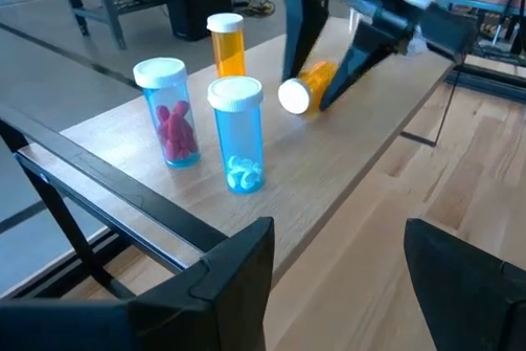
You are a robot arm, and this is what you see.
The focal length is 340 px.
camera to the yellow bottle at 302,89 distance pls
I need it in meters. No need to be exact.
0.25 meters.
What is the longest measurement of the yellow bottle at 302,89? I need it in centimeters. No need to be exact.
5 centimeters.
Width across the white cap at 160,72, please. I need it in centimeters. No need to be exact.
3 centimeters.
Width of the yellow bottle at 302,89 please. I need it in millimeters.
26 millimeters.
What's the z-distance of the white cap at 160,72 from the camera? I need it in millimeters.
186 millimeters.
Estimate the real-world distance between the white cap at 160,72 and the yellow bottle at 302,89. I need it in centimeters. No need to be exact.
10 centimeters.
